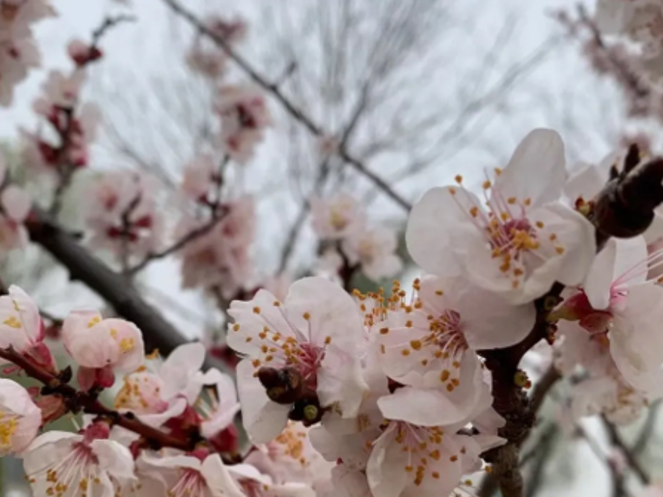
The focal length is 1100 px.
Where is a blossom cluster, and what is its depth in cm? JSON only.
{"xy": [626, 311], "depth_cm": 19.5}
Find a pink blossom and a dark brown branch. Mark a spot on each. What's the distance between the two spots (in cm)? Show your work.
Pink blossom: at (506, 227), depth ≈ 19.4 cm
Dark brown branch: at (505, 372), depth ≈ 19.5 cm
Difference across the image ≈ 2.6 cm
Depth difference = 19.5 - 19.4 = 0.1 cm
Distance = √(difference across the image² + depth difference²) = √(2.6² + 0.1²) = 2.6 cm
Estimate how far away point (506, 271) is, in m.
0.188
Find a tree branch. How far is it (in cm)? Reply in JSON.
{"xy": [237, 58], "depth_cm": 46.5}
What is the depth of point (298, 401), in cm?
19.9
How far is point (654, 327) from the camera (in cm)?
19.5
